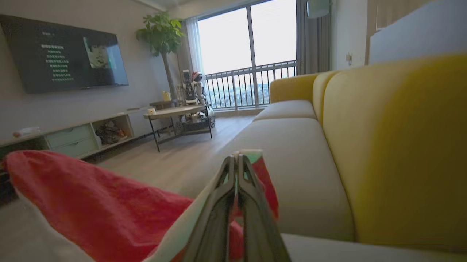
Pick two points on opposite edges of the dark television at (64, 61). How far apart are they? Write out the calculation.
True size ≈ 75.5 cm
Opposite edges: (61, 25), (67, 89)
Size in the image = √((67 - 61)² + (89 - 25)²) = 64 px
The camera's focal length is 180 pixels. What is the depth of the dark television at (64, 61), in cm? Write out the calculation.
Distance = focal length × true size / size in the image = 180 × 75.5 / 64 = 212.3 cm
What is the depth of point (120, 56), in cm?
268.7
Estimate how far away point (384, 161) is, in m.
0.377
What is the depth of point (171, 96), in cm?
360.4
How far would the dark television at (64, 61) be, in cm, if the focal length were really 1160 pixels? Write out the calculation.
Distance = focal length × true size / size in the image = 1160 × 75.5 / 64 = 1368.4 cm
